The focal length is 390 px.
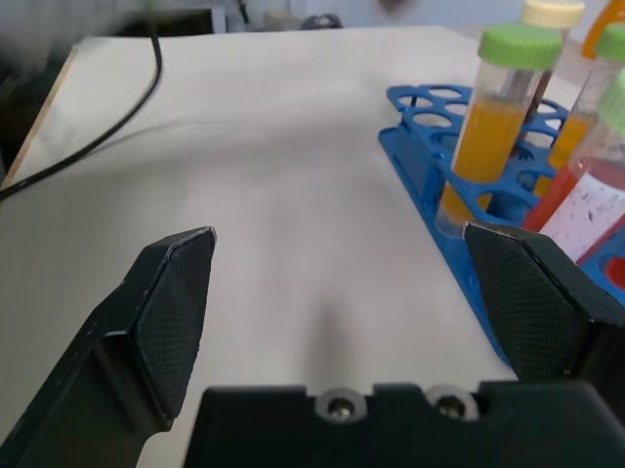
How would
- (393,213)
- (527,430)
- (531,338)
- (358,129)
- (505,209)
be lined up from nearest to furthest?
(527,430) < (531,338) < (505,209) < (393,213) < (358,129)

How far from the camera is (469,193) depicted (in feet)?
0.672

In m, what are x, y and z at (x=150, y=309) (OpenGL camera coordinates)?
(-0.027, -0.013, -0.066)

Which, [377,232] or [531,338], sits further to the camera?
[377,232]

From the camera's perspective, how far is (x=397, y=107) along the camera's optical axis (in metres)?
0.291

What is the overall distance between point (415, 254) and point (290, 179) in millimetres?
110

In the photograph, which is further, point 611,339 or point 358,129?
point 358,129

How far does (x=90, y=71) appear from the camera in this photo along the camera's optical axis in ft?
1.445

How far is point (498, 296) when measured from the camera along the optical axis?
0.086 m

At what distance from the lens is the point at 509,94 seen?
0.593 feet

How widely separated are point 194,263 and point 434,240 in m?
0.191

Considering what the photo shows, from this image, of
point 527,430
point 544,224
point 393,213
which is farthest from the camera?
point 393,213

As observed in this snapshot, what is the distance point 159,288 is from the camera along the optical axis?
6.9 centimetres

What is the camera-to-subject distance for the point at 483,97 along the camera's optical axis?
0.188 metres

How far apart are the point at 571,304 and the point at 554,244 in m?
0.017

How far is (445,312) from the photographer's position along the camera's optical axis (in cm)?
20.2

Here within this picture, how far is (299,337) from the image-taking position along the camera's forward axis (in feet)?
0.609

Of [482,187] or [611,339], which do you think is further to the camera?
[482,187]

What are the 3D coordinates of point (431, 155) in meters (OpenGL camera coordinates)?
(0.076, 0.048, -0.236)

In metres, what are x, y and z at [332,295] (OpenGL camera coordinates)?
(0.014, -0.034, -0.207)

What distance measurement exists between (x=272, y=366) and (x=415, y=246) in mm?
119

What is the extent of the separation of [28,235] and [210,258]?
19.7 cm
